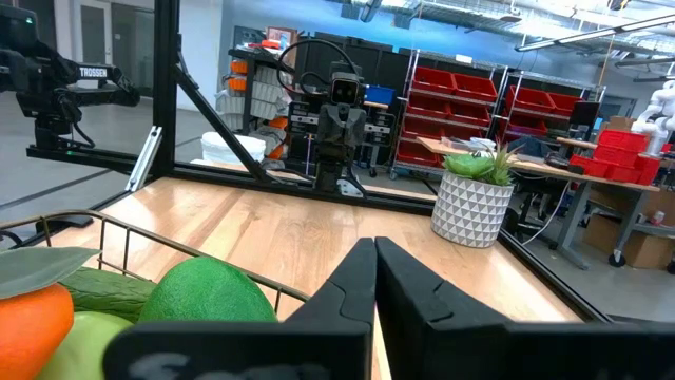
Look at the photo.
Kindly provide the distance between the basket at 280,288 and the orange at 36,312. -> 114 millimetres.
Does the white pot fit in 200 millimetres of space side to side? True or false? -> True.
I'd like to know the distance between the white pot at 471,201 and the produce at 205,291. -> 548 millimetres.
Can you see whether the basket at 280,288 or the produce at 205,291 is farther from the camera? -> The basket.
